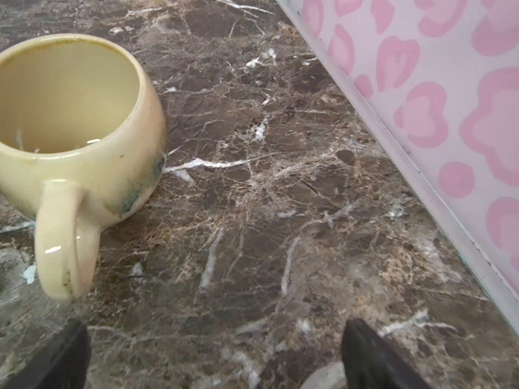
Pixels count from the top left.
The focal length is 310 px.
how much do we shift the wrist sideways to center the fingers on the cream cup near [64, 127]
Measure in inches. -> 3.9 left
How far does the hand need to go straight ahead to be even with the cream cup near [64, 127] in inches? Digits only. -> 5.3
My hand camera: how far up or down to the cream cup near [64, 127] from my aim in inches? -> 0.6 up
